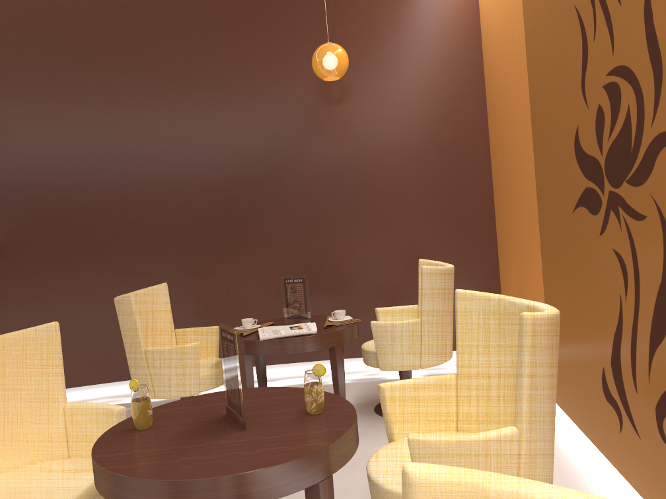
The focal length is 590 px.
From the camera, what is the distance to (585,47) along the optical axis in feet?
8.59

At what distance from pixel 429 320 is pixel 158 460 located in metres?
2.34

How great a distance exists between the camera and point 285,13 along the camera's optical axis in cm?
525

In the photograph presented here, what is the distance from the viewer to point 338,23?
5232mm

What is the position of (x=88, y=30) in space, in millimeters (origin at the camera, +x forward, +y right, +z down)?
(5127, -2144, -1918)

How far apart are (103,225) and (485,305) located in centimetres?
393

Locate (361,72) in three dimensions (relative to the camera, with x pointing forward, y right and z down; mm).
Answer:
(5243, 251, -1587)

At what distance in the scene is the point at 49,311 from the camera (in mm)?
5104

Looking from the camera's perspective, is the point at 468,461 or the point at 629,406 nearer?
the point at 468,461

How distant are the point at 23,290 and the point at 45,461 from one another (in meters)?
3.09

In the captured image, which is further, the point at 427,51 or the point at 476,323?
the point at 427,51

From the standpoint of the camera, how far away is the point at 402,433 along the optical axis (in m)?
2.31

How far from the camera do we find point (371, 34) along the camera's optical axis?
522 centimetres

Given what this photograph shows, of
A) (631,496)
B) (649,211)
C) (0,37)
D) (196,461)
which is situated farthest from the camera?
(0,37)

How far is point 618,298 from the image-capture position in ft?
8.10

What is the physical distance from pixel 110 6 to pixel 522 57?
3.59 m

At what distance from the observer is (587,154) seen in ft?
8.89

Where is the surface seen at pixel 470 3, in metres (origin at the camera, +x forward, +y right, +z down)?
(5.14, 1.21, -2.16)

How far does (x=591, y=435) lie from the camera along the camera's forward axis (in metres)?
2.99

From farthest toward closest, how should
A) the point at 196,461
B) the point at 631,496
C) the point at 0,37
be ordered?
the point at 0,37
the point at 631,496
the point at 196,461

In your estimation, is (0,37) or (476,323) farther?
(0,37)

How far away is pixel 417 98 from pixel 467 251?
4.71 ft

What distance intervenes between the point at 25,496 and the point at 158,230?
11.2ft
